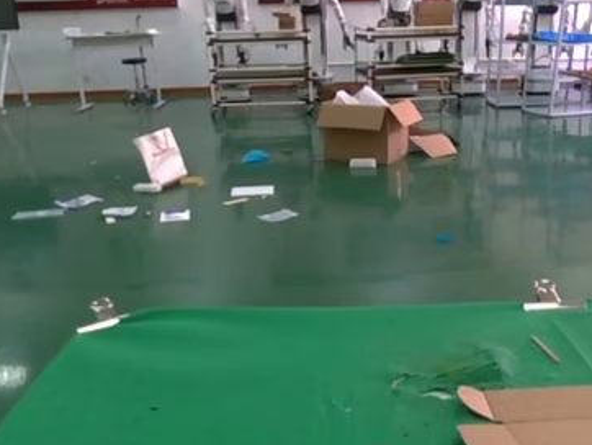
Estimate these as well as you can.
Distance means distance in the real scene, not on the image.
Pixel (x=303, y=115) and pixel (x=357, y=246) sit about 2.9 m from each other.
The photo places pixel (x=303, y=115) at a depth of 5.6 m.
As far as I can tell, pixel (x=157, y=46) is 6.1 m from the camera.
Of the pair pixel (x=376, y=355) and pixel (x=82, y=77), the one farther out is pixel (x=82, y=77).
Of pixel (x=404, y=169) and pixel (x=131, y=231), the camera is closer to pixel (x=131, y=231).
The estimated distance from pixel (x=376, y=355) to pixel (x=131, y=231) is 2.8 m.
The actual distance between pixel (x=82, y=77) and pixel (x=404, y=169) is close to 3.6 m.
Measured from the camera, pixel (x=357, y=246) is 3.0 m away.
